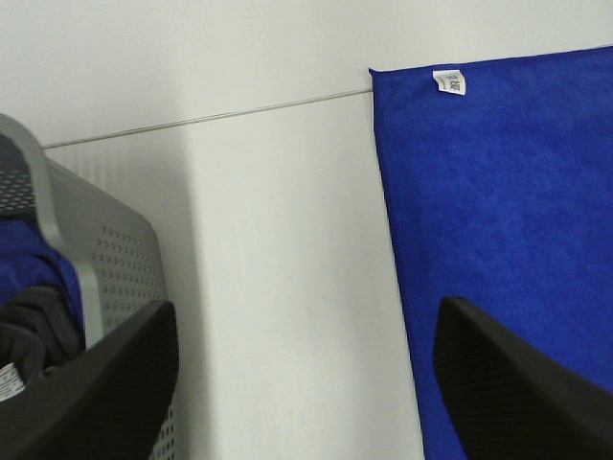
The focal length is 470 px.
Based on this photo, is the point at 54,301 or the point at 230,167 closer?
the point at 54,301

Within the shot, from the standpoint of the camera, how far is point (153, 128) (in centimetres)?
46.2

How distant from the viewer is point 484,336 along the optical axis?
96 mm

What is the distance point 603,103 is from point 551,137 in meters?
0.059

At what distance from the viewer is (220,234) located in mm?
435

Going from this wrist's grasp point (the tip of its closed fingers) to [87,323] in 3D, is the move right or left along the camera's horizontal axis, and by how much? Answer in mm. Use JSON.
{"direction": "left", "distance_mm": 117}

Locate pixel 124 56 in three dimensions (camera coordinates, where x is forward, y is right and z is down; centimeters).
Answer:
(47.8, -18.0, -15.3)

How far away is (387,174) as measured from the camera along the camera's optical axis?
435 mm

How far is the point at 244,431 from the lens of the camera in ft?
1.308

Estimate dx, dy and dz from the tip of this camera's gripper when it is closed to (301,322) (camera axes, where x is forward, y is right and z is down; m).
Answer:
(0.293, -0.003, 0.067)

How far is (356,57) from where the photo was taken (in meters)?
0.461

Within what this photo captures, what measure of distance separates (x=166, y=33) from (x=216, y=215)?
197mm

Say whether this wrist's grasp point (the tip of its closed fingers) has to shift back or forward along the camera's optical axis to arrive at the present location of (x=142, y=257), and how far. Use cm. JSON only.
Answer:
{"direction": "forward", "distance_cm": 25.1}

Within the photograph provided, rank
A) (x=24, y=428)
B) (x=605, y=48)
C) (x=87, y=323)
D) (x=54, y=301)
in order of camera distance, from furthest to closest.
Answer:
(x=605, y=48) → (x=54, y=301) → (x=87, y=323) → (x=24, y=428)

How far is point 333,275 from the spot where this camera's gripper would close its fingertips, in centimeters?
30.2

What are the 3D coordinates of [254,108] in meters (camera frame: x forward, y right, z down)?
(0.459, -0.049, -0.097)

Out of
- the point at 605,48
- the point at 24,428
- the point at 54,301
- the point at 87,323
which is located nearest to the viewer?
the point at 24,428

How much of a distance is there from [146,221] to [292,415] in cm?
20.7

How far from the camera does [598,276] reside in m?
0.404

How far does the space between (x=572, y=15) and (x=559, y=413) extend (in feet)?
1.609

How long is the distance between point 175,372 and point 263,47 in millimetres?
404

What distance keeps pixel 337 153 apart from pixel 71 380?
0.378m

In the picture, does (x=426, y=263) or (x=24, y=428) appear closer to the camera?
(x=24, y=428)

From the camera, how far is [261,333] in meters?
0.414

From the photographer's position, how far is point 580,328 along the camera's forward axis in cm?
39.6

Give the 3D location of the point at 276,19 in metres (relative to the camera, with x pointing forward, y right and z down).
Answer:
(0.475, -0.028, -0.189)
